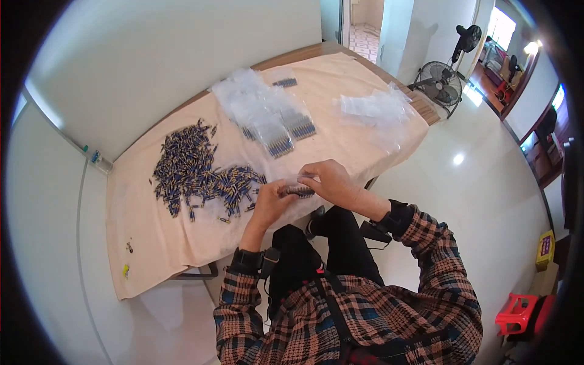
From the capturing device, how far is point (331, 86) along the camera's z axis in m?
0.59

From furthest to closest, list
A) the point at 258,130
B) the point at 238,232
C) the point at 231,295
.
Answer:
1. the point at 258,130
2. the point at 238,232
3. the point at 231,295

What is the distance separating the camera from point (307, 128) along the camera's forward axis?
1.702ft

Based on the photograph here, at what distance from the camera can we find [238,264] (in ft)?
1.12

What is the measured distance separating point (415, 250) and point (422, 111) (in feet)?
1.68

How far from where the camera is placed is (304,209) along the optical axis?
454 millimetres

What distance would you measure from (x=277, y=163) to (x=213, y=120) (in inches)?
12.50

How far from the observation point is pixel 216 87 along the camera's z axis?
613mm

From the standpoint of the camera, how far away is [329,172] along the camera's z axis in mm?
325

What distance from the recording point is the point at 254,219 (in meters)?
0.37

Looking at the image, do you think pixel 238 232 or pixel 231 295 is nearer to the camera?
pixel 231 295

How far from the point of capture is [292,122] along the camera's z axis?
1.723ft

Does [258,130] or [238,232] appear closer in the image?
[238,232]

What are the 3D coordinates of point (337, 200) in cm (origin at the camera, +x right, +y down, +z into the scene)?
(8.0, 2.5, 32.4)

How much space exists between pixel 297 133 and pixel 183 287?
3.468ft

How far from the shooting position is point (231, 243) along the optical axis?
420 mm

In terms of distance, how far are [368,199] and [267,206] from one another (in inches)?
7.65

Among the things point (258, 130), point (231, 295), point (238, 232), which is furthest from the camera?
point (258, 130)

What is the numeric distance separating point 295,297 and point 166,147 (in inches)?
26.61

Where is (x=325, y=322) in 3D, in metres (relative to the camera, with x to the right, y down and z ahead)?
(0.050, 0.202, 0.220)

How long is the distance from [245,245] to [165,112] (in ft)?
2.77

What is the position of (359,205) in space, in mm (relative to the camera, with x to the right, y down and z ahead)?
(117, 35, 313)

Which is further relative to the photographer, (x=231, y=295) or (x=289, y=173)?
(x=289, y=173)
